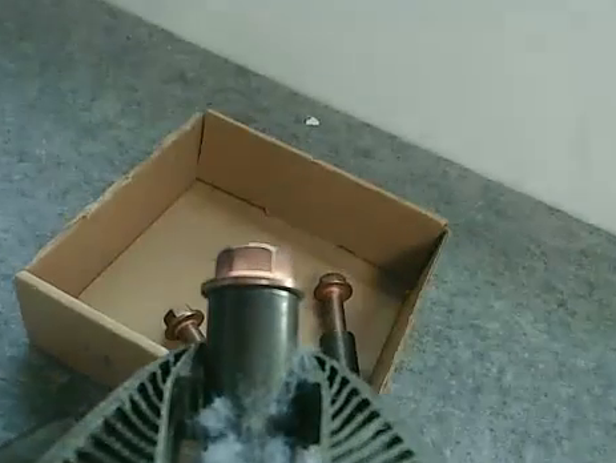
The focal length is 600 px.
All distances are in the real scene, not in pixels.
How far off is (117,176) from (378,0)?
21.1cm

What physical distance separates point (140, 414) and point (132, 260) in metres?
0.23

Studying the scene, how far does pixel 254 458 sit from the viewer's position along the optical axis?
0.361 feet

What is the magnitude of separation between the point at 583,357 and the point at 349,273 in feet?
0.46

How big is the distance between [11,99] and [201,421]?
0.36m

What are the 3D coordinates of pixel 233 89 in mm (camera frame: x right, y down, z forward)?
(-57, -109, 463)

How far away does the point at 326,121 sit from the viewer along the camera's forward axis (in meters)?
0.46

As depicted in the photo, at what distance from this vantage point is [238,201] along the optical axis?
1.214ft

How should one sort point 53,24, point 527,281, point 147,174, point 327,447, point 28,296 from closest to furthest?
1. point 327,447
2. point 28,296
3. point 147,174
4. point 527,281
5. point 53,24

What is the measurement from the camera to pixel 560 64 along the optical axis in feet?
1.27

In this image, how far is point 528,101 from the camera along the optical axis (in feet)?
1.35

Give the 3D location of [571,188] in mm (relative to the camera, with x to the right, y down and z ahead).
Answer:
(185, -30, 432)

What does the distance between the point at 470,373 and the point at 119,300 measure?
188 millimetres

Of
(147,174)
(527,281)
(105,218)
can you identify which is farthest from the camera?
(527,281)

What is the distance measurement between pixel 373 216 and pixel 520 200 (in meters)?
0.16

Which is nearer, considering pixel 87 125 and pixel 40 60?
pixel 87 125

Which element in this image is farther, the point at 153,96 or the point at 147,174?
the point at 153,96

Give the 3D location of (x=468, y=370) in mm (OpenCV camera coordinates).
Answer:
(86, 74, 323)

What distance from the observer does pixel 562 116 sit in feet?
1.33

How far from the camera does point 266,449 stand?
0.11 meters

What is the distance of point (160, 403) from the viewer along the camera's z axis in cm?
10.3

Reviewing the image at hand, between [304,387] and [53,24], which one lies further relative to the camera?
[53,24]

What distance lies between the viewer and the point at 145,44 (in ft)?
1.58
